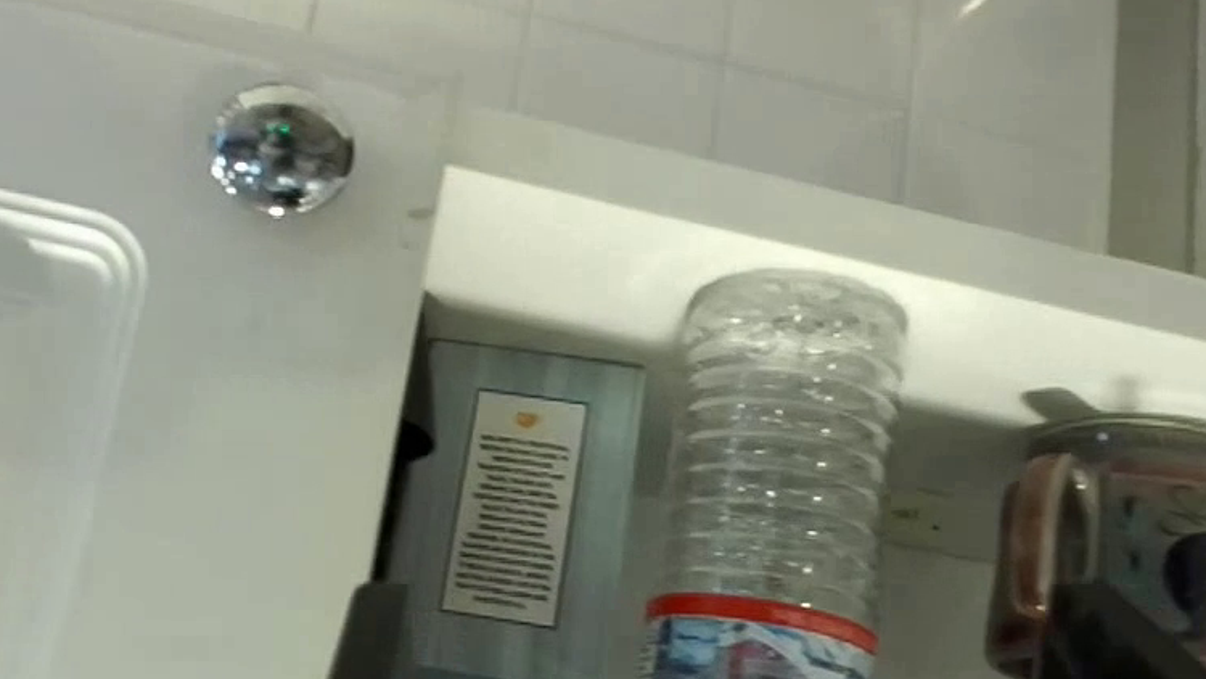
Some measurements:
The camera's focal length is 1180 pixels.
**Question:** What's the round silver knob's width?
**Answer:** 30 mm

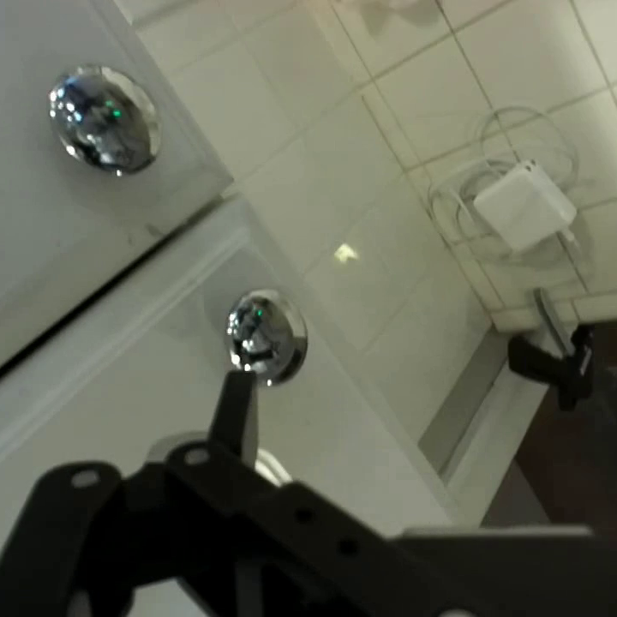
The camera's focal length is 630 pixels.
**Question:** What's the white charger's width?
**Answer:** 83 mm

